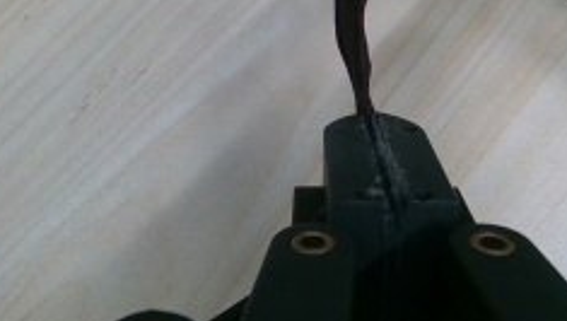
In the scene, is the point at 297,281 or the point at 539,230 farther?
the point at 539,230

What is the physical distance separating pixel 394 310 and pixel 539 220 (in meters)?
0.08

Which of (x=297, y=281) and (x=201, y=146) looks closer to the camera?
(x=297, y=281)

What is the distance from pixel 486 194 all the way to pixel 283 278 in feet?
0.32

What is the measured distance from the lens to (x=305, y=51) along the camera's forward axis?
153mm

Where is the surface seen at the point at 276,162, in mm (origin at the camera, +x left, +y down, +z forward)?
(2, 1, 150)

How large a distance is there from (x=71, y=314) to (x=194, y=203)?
4.4cm

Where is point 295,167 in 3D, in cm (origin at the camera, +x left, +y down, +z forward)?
(-0.4, 0.2, 15.0)

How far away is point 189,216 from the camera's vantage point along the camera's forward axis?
15.1 cm

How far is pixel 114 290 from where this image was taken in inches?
5.91

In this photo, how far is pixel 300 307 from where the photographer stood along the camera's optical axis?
6.3cm

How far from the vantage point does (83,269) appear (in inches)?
5.96

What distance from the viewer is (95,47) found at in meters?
0.16

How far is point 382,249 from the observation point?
0.270 ft

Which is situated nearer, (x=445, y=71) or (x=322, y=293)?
(x=322, y=293)

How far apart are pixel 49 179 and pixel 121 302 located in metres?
0.04

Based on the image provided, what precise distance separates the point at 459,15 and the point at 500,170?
0.155 ft

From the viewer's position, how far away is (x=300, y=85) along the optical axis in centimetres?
15.2

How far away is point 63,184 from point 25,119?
2.3 centimetres

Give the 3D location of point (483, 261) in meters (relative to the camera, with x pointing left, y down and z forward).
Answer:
(-0.027, 0.014, 0.069)

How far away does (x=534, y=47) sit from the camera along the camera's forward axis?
0.487ft
